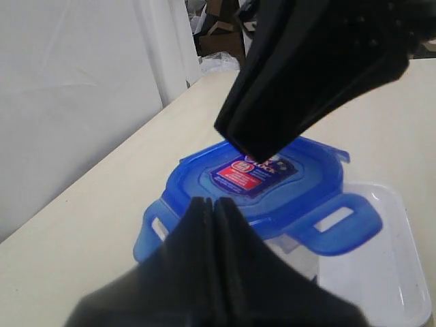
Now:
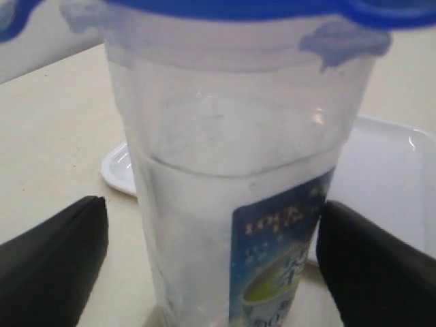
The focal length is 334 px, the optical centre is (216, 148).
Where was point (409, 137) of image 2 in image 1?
[372, 193]
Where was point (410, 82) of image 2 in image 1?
[363, 138]
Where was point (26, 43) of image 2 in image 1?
[44, 177]
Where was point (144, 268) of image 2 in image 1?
out of view
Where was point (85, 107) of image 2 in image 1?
[108, 224]
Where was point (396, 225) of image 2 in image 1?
[375, 273]
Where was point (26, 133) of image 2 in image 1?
[66, 260]
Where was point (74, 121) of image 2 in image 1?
[103, 239]
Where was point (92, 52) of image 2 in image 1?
[98, 167]
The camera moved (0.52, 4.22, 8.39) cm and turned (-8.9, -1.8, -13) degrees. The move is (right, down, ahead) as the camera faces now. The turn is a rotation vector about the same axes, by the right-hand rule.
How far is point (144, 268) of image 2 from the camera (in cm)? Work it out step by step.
Same point in image 1: out of view, so can't triangulate
Depth ~ 20.9 cm
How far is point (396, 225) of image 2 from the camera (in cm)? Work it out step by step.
Same point in image 1: (375, 273)
Lens distortion: small
Corrected for the turn = (375, 273) rotated by (8.9, 1.8, 13) degrees = (354, 250)
Shift in x = 354 - 396 = -42 px
Pixels from centre = 354 - 216 = 138 px
Depth = (focal length * move right - pixels from centre * move ahead) / shift = (334 * 0.52 - 138 * 8.39) / (-42) = (173.68 - 1157.82) / (-42) = -984.14 / (-42) = 23.4 cm
